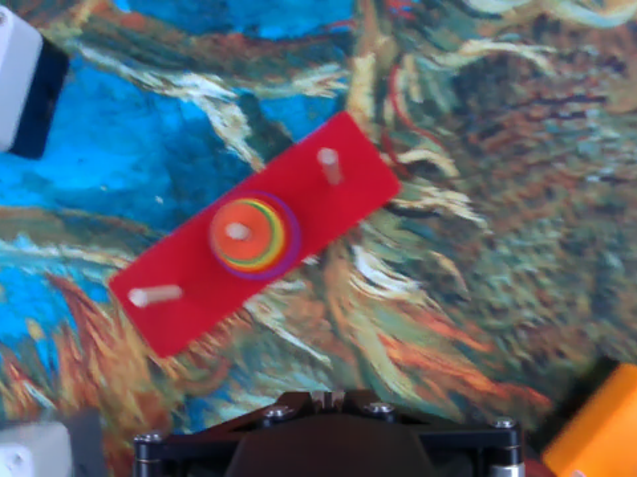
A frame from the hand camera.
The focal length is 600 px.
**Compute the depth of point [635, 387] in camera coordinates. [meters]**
Looks like 0.294 m.

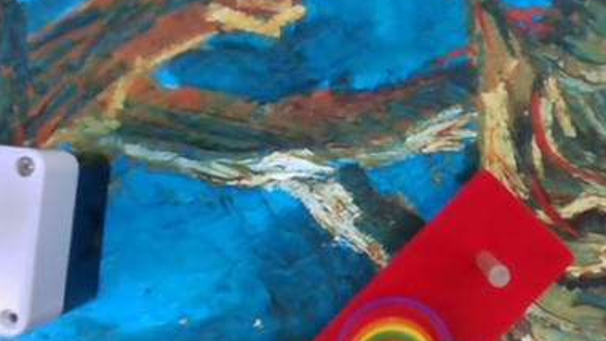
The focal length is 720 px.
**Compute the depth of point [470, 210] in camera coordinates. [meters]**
Looks like 0.316 m.

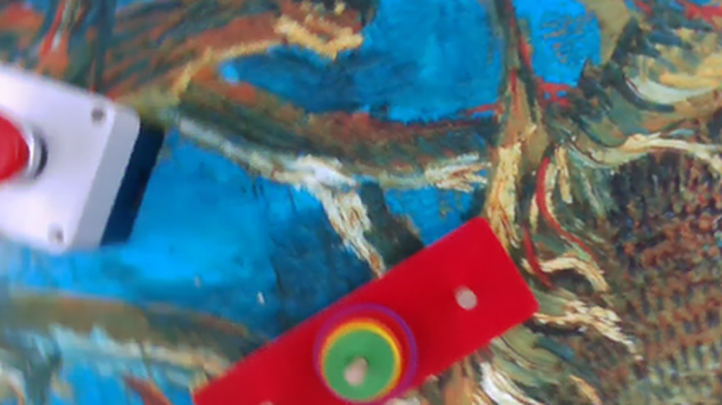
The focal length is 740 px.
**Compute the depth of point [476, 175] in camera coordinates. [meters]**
Looks like 0.381 m.

